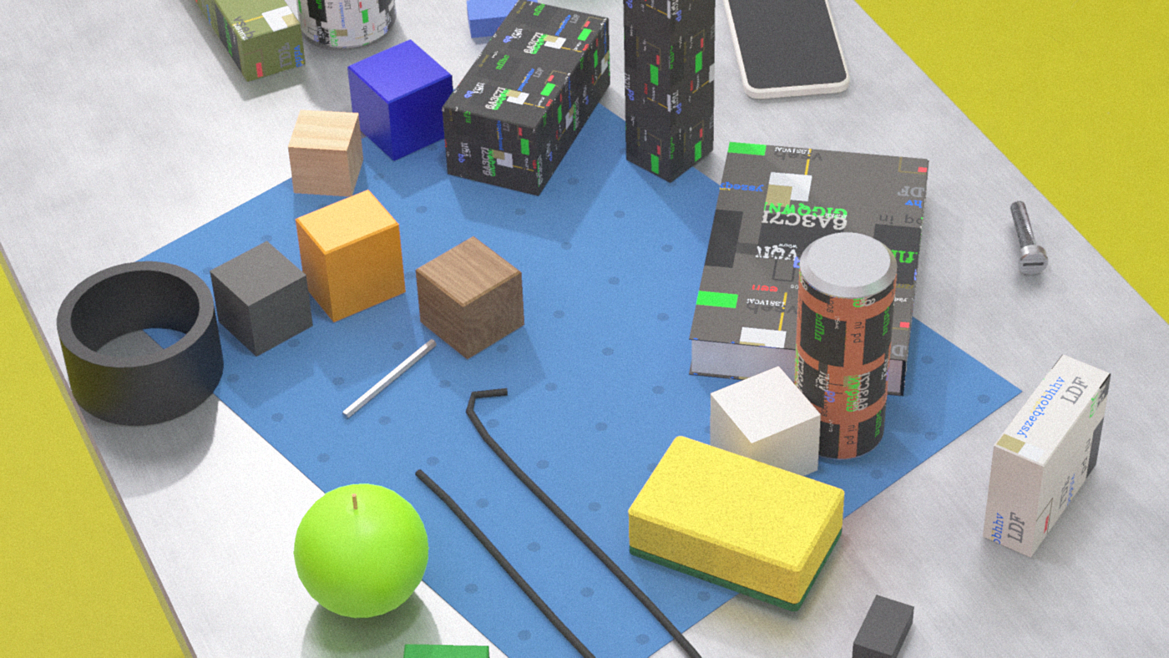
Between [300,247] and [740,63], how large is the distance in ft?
1.16

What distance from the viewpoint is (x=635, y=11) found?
1555 mm

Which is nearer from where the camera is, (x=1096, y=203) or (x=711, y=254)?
(x=711, y=254)

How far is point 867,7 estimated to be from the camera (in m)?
2.83

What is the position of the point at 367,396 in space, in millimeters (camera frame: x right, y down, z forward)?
(-128, 40, 1483)

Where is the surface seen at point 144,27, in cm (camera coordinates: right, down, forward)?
(-31.0, -21.3, 176.8)

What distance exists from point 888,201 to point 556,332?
0.739ft

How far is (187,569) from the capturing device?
1.39 metres

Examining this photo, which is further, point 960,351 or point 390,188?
point 390,188

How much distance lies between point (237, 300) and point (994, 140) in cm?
133.4

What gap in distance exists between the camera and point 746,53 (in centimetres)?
171.4

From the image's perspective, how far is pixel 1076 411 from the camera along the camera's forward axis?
1.36 m

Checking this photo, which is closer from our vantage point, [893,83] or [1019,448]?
[1019,448]

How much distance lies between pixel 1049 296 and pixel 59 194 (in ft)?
2.10

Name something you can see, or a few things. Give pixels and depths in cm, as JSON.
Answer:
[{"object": "book", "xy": [772, 240], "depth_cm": 153.7}]

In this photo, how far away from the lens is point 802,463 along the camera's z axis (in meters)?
1.43

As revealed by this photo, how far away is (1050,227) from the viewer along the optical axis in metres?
1.59

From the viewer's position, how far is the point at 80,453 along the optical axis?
92.45 inches
